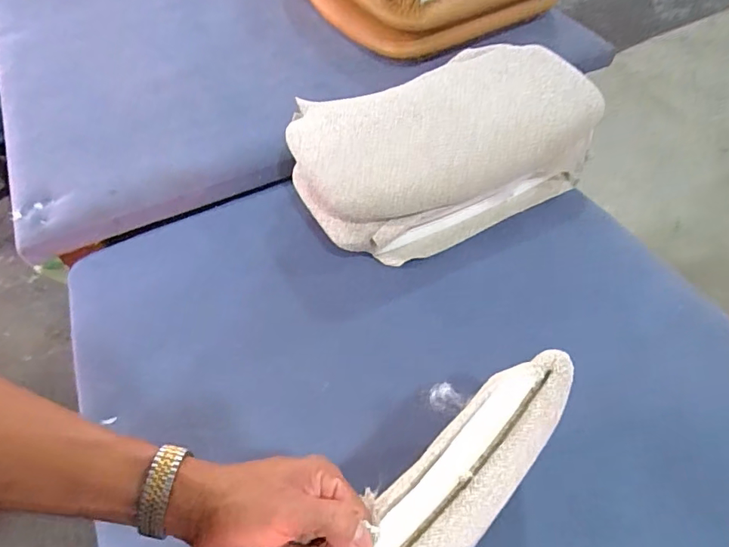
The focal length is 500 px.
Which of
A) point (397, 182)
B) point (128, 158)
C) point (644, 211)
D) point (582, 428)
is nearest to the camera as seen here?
point (582, 428)

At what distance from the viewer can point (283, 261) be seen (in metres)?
0.72

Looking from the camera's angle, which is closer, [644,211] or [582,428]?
[582,428]

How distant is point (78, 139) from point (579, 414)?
88.0cm

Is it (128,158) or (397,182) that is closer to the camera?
(397,182)

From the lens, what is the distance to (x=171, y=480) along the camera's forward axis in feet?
1.02

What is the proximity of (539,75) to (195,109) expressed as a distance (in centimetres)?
57.5

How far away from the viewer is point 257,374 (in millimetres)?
625

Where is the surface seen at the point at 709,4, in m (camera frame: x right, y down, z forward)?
(1.554, -1.213, 2.260)

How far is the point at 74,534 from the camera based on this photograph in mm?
501

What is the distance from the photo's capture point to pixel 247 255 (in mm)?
739

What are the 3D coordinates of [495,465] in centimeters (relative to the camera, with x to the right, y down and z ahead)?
(8.8, 12.9, 33.7)

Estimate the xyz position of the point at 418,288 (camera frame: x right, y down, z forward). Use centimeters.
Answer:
(7.0, 1.9, 65.9)

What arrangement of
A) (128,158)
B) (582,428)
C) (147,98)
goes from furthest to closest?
(147,98)
(128,158)
(582,428)

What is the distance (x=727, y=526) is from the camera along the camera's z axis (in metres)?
0.49

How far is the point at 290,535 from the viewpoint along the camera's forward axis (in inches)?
11.49

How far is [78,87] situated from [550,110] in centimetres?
86.2

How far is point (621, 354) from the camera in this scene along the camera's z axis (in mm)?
601

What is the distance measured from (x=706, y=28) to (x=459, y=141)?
7.174 ft

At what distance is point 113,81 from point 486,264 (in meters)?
0.80

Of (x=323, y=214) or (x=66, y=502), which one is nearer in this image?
(x=66, y=502)

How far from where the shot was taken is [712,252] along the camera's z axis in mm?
1487

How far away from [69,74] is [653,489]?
3.930 ft
